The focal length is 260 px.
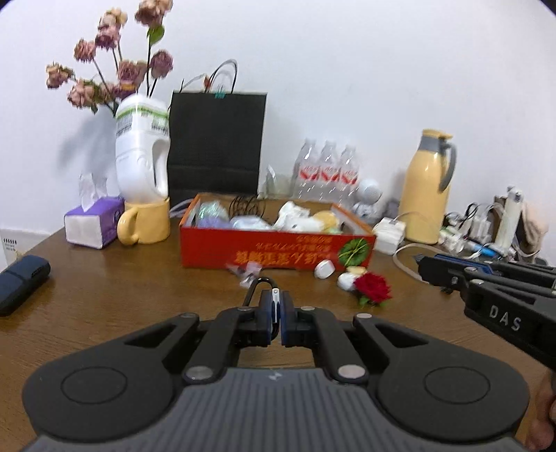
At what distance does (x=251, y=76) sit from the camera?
654 millimetres

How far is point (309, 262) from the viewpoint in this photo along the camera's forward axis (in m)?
0.427

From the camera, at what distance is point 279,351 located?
25.6 centimetres

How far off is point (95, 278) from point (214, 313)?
205 millimetres

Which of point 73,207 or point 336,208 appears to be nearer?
point 336,208

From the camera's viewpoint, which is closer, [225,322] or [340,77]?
[225,322]

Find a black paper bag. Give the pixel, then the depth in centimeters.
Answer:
(215, 143), 61.5 centimeters

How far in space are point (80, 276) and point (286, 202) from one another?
0.468 metres

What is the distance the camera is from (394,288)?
405 millimetres

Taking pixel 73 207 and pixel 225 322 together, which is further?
pixel 73 207

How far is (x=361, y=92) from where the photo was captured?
696 mm

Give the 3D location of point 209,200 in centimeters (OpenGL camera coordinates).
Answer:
(-15.6, 7.5, -58.4)

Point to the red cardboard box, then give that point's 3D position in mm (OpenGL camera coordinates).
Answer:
(275, 252), at (-3, -31, -409)

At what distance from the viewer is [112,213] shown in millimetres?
436

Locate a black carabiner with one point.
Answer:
(259, 289)

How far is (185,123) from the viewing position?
0.592m

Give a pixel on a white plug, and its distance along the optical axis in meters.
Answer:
(325, 269), 0.411 meters

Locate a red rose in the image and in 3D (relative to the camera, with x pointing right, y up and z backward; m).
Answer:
[372, 287], at (0.138, -0.078, -0.352)

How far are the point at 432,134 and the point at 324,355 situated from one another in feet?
2.359

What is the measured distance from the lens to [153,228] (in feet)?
1.509

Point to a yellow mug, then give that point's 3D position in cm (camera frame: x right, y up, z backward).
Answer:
(146,223), at (-24.6, 1.9, -44.8)

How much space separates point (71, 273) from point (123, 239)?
0.118 metres

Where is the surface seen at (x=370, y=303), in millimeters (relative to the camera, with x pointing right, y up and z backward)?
(137, -102, -354)
